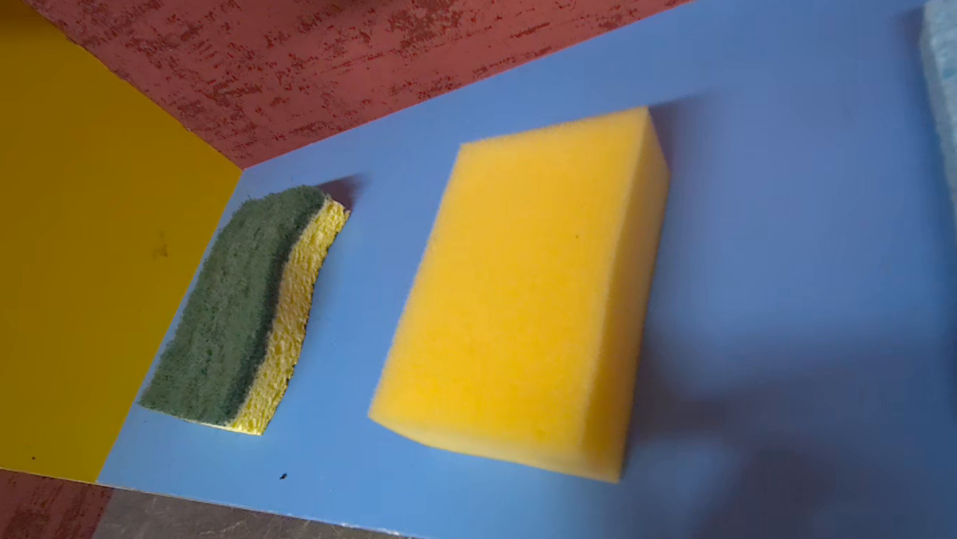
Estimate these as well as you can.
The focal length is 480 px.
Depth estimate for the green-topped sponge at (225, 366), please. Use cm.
approximately 20.0 cm
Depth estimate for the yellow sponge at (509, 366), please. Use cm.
approximately 12.4 cm
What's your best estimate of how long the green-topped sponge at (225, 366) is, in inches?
approximately 4.3 in
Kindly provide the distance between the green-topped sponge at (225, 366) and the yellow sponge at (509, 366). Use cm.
approximately 14.4 cm
